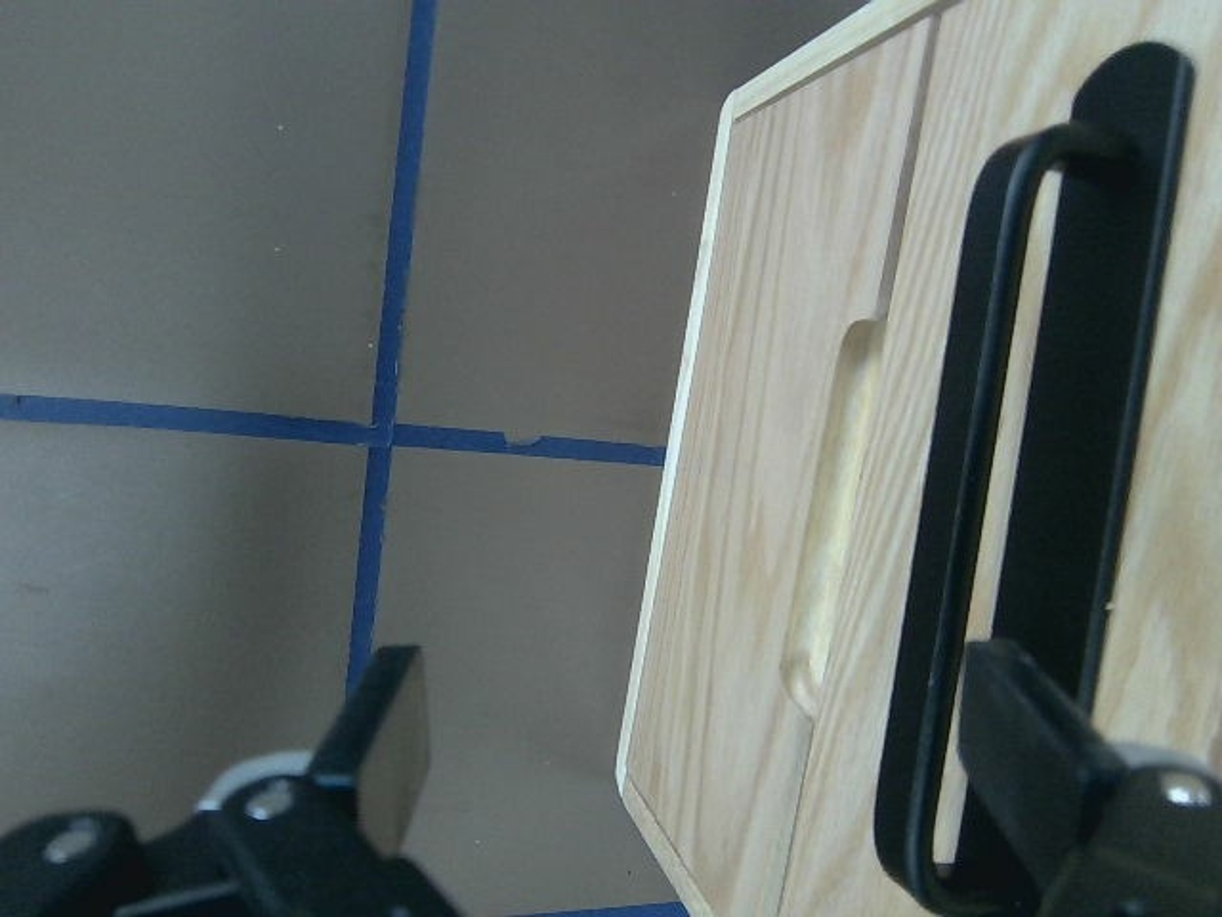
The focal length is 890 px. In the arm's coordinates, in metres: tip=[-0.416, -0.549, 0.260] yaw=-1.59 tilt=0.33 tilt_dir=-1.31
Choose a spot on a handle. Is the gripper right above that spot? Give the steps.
Handle: pixel (1121, 142)
Going straight down, the gripper lands at: (486, 482)
Error right in the picture: about 0.096 m
Error up in the picture: about 0.098 m
Picture right, in the arm's axes = (cos(yaw), sin(yaw)) = (cos(-1.59), sin(-1.59)) = (-0.019, -1.000)
Picture up, in the arm's axes = (-sin(yaw), cos(yaw)) = (1.000, -0.019)
Move = error right * picture right + error up * picture up = 0.096 * (-0.019, -1.000) + 0.098 * (1.000, -0.019) = (0.096, -0.098) m
New position = tip + move = (-0.416, -0.549) + (0.096, -0.098) = (-0.320, -0.647) m
Distance to move = sqrt(0.096^2 + (-0.098)^2) = 0.137 m
Lined up (within 0.02 m)? 0.137 >= 0.02, so no
